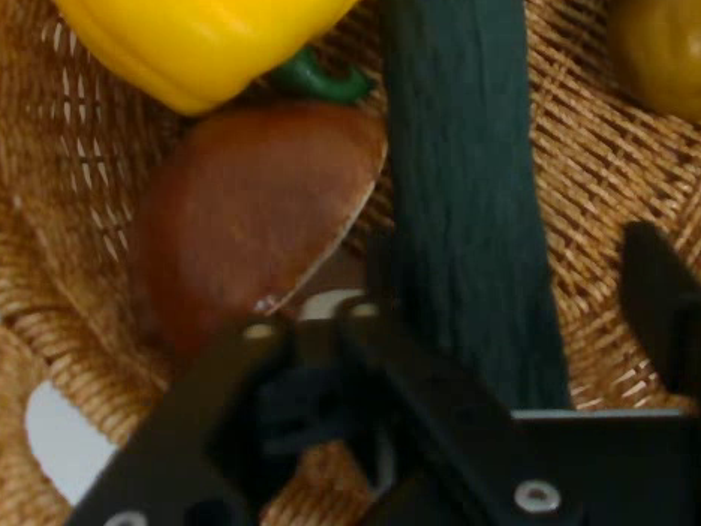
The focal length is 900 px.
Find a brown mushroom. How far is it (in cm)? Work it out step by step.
Pixel: (246, 227)
Endpoints: (149, 328), (332, 104)
Apparent span = sqrt((332 - 149)^2 + (328 - 104)^2) = 289 px
True span ≈ 7.0 cm
Distance = focal length * true span / apparent span = 900 * 7.0 / 289 = 21.8 cm
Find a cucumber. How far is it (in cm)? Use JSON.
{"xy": [462, 92], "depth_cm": 21.9}
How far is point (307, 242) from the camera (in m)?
0.202
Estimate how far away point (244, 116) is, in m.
0.226
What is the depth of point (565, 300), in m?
0.272
